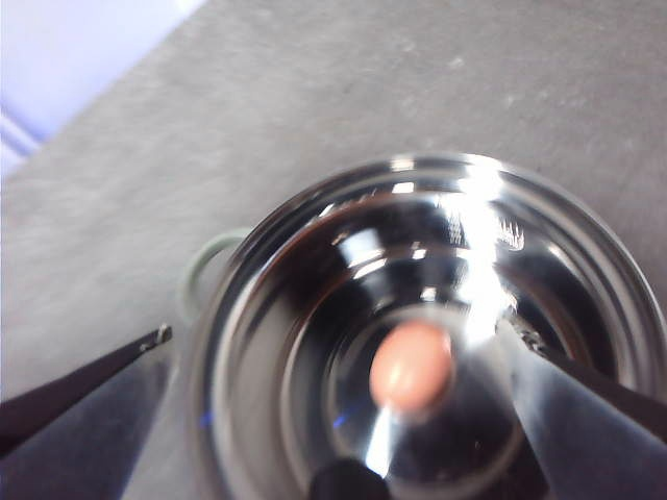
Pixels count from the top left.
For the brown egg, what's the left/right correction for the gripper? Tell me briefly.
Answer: Estimate: 4 cm to the right.
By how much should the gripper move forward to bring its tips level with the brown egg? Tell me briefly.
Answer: Something like 11 cm.
